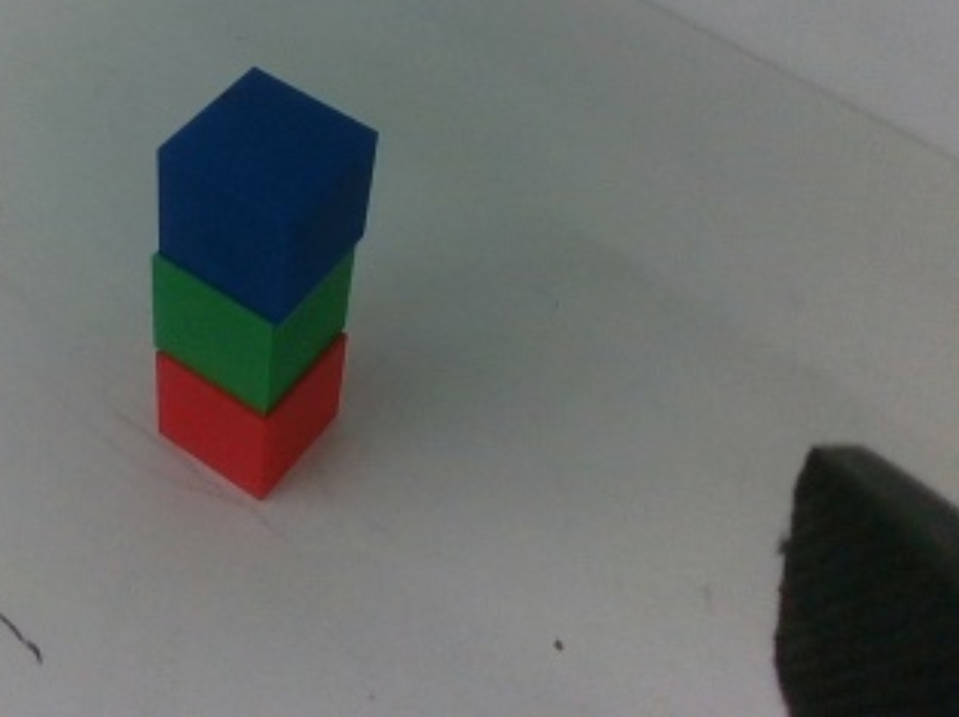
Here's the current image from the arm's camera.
To get the green cube at (251, 352) to the horizontal middle of the wrist-camera image, which way does it need to be moved sideways?
Options: left | right
=> right
Is a finger opening of 20 centimeters too small for the blue cube at (264, 166)?
Options: Yes | No
=> No
With the wrist camera held in place, toward which side should the blue cube at (264, 166) be moved to centre it horizontally in the image?
Options: right | left
=> right
Relative to the photo, should the blue cube at (264, 166) be pushed down or up so it arrives at the small matte red cube at (251, 443)?
Options: up | down
=> down
If the green cube at (251, 352) were slid to the blue cube at (264, 166), which way would it move in the image, down or up?
Options: down | up
=> up
